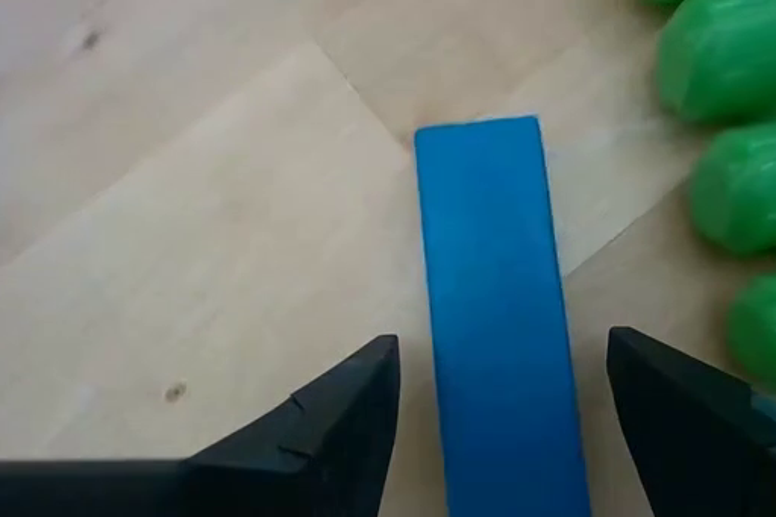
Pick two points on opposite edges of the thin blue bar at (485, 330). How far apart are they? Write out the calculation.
Actual span ≈ 2.9 cm
Endpoints: (432, 337), (566, 322)
Apparent span = sqrt((566 - 432)^2 + (337 - 322)^2) = 135 px
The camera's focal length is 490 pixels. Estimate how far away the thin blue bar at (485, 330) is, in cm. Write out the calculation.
Distance = focal length * actual span / apparent span = 490 * 2.9 / 135 = 10.5 cm
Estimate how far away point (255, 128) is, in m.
0.130
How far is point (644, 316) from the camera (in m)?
0.120
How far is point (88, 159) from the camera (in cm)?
13.0
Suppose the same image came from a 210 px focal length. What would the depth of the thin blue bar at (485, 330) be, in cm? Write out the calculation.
Distance = focal length * actual span / apparent span = 210 * 2.9 / 135 = 4.5 cm
